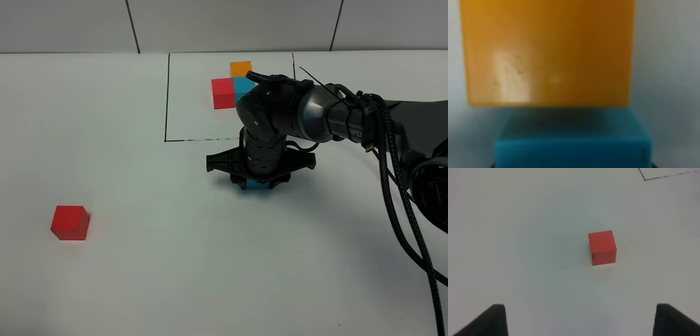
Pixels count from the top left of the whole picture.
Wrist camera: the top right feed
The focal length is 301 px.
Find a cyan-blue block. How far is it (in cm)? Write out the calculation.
Position in the image: (573, 164)
Opposite edges: (495, 158), (651, 158)
Span in the image = 651 − 495 = 156 px
Actual span ≈ 4.2 cm
Depth = focal length × actual span ÷ span in the image = 301 × 4.2 ÷ 156 = 8.1 cm
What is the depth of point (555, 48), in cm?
7.3
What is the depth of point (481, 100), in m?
0.077
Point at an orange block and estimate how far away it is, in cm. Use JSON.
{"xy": [548, 35], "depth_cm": 7.3}
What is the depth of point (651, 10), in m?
0.109
